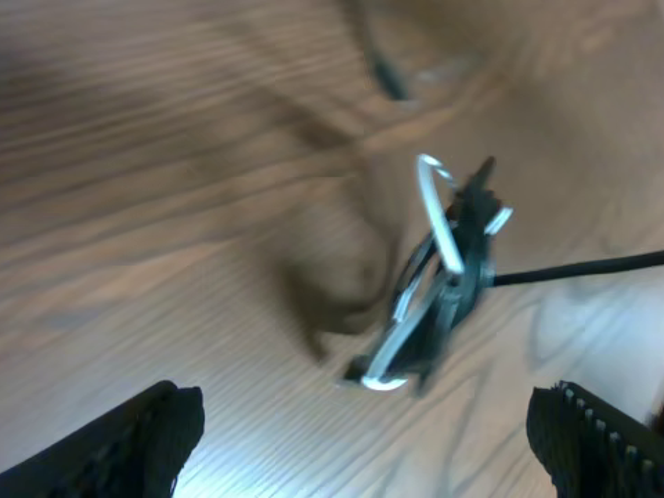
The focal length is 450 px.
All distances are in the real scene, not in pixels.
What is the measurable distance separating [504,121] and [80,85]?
33.9 cm

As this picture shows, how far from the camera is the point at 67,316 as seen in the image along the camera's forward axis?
22.6 centimetres

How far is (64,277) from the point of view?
8.97 inches

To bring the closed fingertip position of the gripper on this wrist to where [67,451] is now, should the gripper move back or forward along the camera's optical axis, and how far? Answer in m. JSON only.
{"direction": "back", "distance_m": 0.027}

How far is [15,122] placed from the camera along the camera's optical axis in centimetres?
22.9

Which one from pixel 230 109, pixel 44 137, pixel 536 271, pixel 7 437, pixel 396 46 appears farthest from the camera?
pixel 536 271

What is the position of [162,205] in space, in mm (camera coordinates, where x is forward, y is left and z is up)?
(255, 93, 24)

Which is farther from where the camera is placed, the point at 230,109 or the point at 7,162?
the point at 230,109

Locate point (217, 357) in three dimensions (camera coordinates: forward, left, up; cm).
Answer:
(25.5, 6.3, -6.0)

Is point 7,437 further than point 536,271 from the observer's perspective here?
No

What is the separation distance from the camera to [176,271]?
252 millimetres

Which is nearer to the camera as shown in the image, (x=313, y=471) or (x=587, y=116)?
(x=313, y=471)

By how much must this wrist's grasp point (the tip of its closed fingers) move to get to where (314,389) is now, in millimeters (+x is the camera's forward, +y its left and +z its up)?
(184, 17, -53)

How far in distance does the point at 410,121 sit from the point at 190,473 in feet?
0.924

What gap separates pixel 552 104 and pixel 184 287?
41.1 cm

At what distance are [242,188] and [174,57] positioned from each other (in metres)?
0.086

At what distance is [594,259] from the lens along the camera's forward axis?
44.6 centimetres

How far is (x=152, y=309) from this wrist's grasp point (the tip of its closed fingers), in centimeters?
17.9

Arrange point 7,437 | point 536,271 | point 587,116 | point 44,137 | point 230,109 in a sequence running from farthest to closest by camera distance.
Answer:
point 587,116 > point 536,271 > point 230,109 > point 44,137 > point 7,437

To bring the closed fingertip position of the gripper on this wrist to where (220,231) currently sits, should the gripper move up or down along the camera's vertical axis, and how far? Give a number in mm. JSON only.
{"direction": "up", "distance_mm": 44}

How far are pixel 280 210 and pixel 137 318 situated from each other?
0.102m

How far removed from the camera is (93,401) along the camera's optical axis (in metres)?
0.225

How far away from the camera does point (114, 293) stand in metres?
0.237

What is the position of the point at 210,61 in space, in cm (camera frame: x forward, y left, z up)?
(28.2, 7.4, 11.5)

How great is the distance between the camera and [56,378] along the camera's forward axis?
0.219 metres

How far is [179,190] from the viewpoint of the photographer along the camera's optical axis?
26.1 centimetres

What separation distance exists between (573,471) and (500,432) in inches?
11.68
